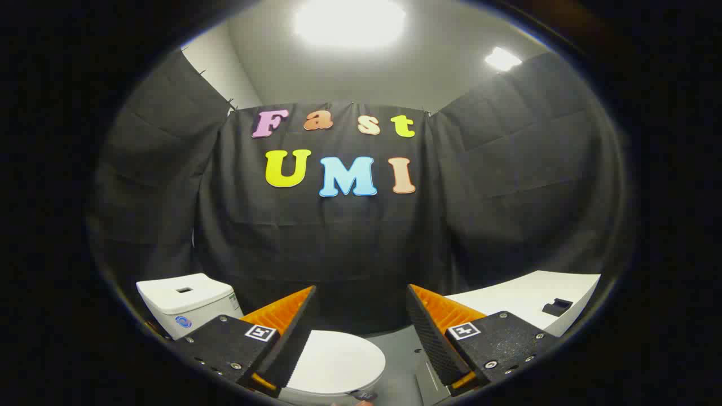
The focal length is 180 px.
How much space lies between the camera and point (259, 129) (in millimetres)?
1191

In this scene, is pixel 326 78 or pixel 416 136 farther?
pixel 326 78

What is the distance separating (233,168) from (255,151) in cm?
21.6

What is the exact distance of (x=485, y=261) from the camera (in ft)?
2.669

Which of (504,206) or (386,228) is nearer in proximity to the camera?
(504,206)

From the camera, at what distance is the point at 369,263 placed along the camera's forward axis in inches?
43.63

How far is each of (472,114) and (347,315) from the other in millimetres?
1804

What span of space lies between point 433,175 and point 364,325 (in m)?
1.312

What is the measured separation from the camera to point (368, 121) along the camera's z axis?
1.382 metres

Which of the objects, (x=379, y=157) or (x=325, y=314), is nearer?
(x=325, y=314)

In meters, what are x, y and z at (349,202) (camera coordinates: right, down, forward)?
(-0.112, -0.062, 1.179)

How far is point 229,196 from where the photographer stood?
101.1 centimetres

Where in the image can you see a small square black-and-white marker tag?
(260, 332)

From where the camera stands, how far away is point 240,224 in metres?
1.005

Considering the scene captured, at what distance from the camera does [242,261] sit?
0.949 metres

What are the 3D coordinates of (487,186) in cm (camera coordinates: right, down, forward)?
(68.2, -15.3, 88.0)

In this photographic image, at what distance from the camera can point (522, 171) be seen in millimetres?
661

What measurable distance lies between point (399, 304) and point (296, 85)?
3.374m
